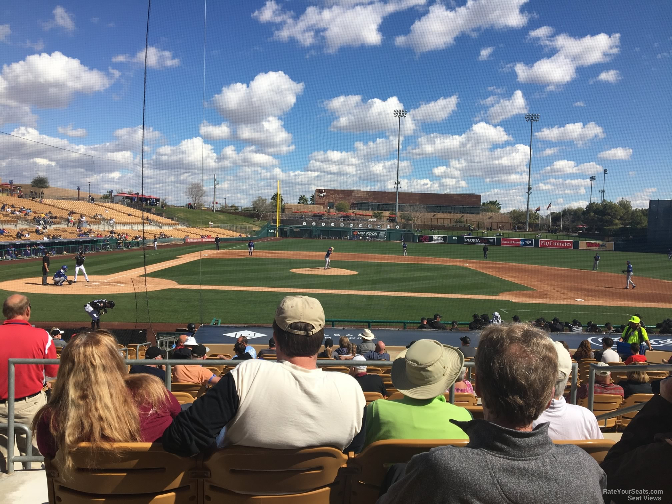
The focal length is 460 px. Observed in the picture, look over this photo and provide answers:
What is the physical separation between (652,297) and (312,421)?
30278 mm

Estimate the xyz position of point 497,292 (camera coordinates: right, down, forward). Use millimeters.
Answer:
(9011, 2274, 25891)

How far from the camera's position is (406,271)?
1323 inches

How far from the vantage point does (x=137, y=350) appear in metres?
9.05

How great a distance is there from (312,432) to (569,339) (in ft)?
48.9

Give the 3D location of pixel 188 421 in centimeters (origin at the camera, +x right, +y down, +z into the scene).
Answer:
(-73, 83, 229)

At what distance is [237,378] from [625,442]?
1903 mm

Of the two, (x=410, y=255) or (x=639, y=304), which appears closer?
(x=639, y=304)

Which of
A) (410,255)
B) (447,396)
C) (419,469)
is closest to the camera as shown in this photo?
(419,469)

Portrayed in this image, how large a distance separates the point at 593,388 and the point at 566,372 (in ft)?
5.60

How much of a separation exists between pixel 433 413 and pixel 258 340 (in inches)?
483

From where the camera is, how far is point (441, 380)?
8.20ft

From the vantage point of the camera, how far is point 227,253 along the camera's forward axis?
42812mm

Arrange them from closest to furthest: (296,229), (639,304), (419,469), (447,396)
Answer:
(419,469) < (447,396) < (639,304) < (296,229)

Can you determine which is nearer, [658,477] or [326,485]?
[658,477]

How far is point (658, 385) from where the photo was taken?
6.27 meters

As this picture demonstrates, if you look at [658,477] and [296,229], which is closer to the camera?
[658,477]

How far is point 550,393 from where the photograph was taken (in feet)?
5.64

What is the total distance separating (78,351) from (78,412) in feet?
1.13

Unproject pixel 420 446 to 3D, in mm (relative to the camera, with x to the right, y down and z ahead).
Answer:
(420, 967, 2309)

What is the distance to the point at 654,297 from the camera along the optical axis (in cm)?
2662

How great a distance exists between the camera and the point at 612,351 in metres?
9.04

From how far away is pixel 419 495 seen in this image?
1585 millimetres
